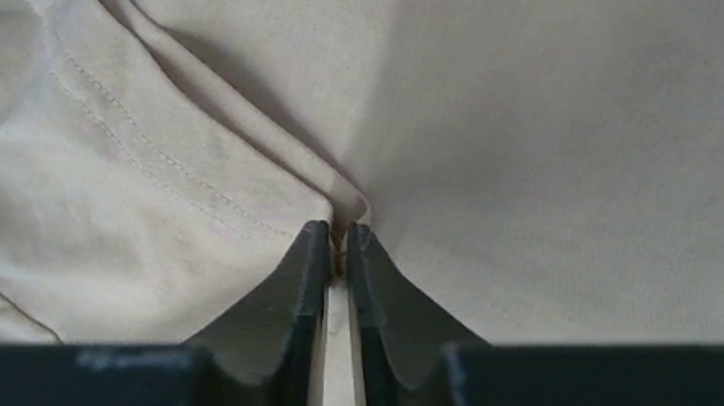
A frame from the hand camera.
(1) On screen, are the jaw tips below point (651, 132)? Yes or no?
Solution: Yes.
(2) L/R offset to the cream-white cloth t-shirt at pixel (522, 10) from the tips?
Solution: Right 39 millimeters.
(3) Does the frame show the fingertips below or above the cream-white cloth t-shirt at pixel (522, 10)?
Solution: Below.
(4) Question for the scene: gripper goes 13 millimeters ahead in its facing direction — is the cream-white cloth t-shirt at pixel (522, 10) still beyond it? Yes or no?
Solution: Yes.
